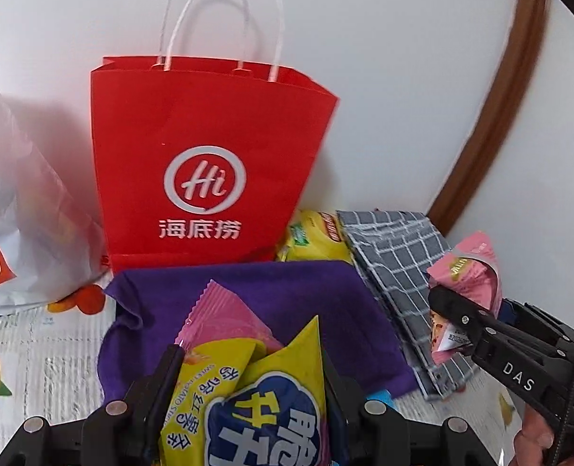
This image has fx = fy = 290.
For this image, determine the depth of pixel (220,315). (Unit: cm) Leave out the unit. 11
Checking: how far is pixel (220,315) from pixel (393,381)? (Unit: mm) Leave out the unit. 278
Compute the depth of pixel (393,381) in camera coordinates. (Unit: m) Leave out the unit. 0.30
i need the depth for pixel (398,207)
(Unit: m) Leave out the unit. 0.63
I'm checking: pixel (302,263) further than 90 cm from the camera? Nope.
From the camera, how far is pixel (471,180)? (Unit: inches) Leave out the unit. 23
